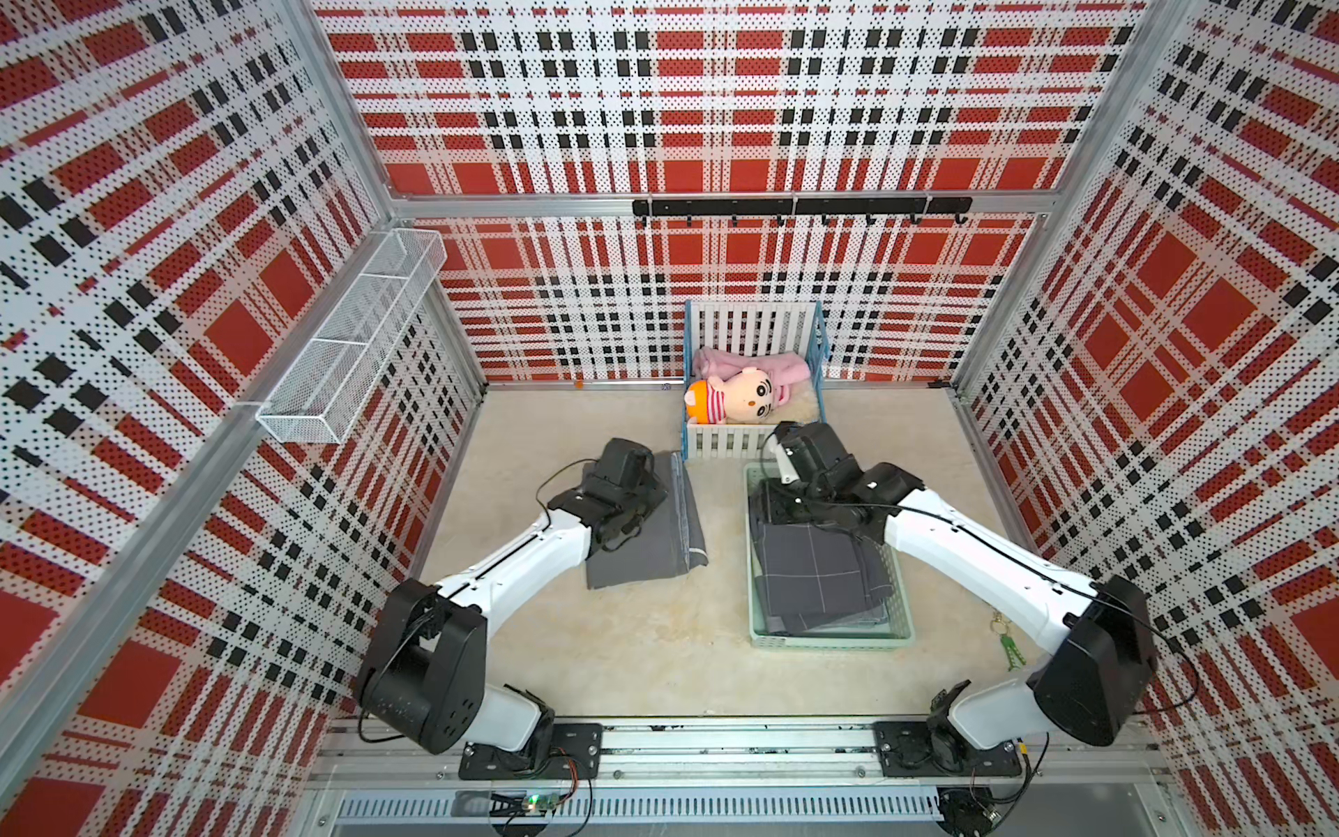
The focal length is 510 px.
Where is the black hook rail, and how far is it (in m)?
(779, 208), 0.893 m
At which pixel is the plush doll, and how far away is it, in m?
(750, 395), 1.026 m
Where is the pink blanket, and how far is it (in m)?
(708, 363), 1.079 m
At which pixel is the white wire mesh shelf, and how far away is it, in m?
(319, 397), 0.699 m
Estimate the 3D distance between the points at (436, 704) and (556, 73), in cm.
84.5
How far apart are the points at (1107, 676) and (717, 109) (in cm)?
86.8
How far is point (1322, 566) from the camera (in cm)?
55.1
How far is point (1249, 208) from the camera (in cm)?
62.2
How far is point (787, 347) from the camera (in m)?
1.190
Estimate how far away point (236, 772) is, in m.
0.619
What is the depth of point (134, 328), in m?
0.515
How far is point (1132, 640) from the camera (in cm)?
43.4
